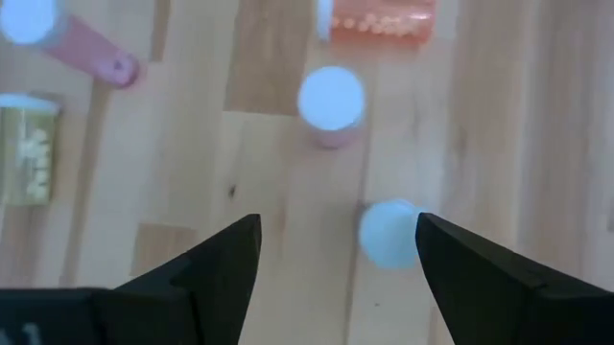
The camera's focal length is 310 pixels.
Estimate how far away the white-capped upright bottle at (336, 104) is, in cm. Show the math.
Actual size ≈ 2.6 cm
Endpoints: (303, 120), (363, 92)
Apparent size = √((363 − 303)² + (120 − 92)²) = 66 px
Distance = focal length × actual size / apparent size = 310 × 2.6 / 66 = 12.2 cm
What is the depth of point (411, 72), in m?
0.183
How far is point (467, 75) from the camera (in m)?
0.181
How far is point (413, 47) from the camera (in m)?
0.184
